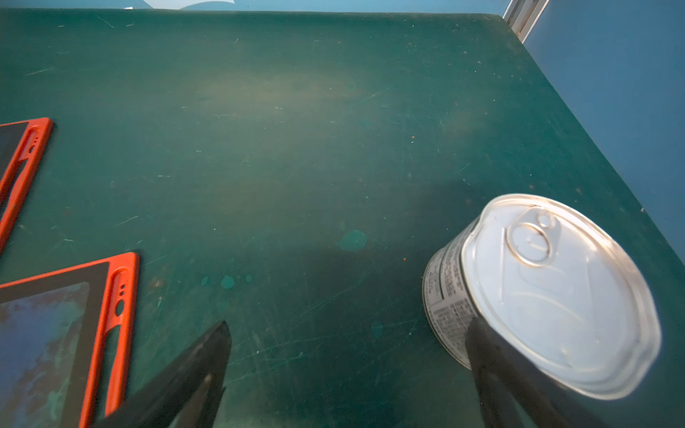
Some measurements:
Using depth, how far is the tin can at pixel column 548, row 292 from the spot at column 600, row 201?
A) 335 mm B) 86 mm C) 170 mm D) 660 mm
C) 170 mm
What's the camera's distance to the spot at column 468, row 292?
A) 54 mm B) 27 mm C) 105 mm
C) 105 mm
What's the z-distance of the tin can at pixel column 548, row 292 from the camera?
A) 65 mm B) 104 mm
B) 104 mm
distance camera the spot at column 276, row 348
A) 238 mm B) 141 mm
B) 141 mm
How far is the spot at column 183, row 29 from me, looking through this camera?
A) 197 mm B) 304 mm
B) 304 mm
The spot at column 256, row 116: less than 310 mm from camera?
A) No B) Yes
B) Yes
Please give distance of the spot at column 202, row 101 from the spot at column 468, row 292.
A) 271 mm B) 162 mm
A) 271 mm
